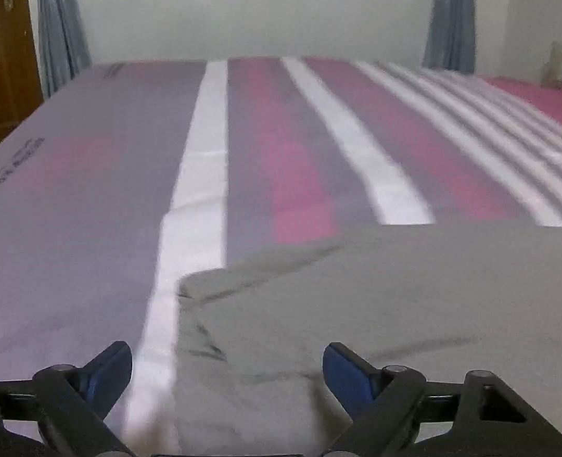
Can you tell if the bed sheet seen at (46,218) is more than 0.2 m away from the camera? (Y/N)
Y
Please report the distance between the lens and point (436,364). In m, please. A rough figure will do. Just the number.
0.22
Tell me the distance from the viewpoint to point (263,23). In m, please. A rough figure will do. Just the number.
1.65
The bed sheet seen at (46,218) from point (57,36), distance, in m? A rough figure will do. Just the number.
1.51
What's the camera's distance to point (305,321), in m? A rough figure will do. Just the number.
0.25
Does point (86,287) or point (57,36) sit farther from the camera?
point (57,36)
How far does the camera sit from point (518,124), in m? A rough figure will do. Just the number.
0.71
